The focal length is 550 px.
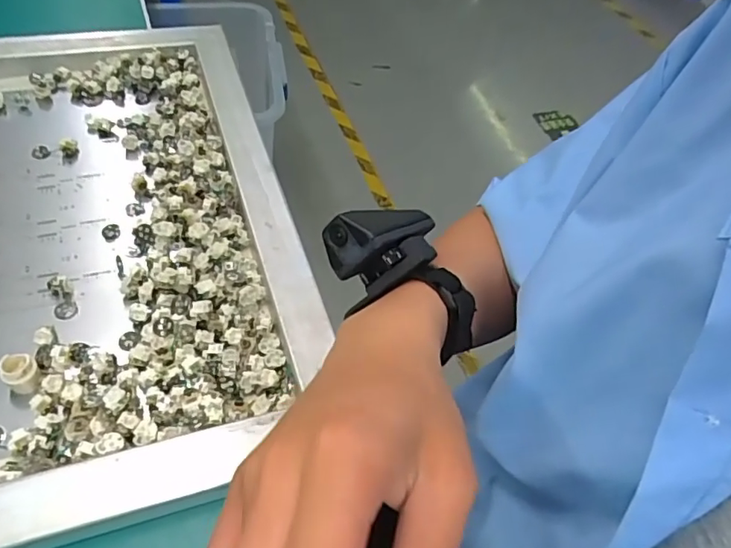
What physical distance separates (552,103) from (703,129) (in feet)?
8.415

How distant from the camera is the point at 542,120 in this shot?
1.901m

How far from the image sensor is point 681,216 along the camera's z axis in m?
0.236

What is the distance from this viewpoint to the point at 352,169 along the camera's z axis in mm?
1777

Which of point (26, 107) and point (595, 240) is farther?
point (26, 107)

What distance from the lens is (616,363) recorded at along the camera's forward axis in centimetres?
25.2

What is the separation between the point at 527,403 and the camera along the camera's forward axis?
0.964 feet

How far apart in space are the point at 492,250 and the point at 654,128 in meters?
0.126

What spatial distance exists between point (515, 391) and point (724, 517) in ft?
0.349

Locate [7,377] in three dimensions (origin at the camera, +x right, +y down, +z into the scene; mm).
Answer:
(-230, 66, 346)

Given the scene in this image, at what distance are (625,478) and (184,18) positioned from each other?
1496 millimetres

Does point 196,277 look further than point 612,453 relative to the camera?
Yes

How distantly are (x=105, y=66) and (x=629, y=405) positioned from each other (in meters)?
0.582

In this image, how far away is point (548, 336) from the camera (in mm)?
278

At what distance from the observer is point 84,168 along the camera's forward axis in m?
0.502

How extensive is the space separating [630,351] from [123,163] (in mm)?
467

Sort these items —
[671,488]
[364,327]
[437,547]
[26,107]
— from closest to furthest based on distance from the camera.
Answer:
1. [437,547]
2. [671,488]
3. [364,327]
4. [26,107]

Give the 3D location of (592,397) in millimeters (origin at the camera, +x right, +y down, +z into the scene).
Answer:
(107, 59, 264)

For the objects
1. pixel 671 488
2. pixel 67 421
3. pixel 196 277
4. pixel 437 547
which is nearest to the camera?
pixel 437 547

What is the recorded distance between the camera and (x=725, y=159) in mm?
231

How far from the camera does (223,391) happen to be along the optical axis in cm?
36.7

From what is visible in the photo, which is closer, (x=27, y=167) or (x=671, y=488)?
(x=671, y=488)

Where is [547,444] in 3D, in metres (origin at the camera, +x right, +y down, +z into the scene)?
(0.094, 0.088, 0.288)
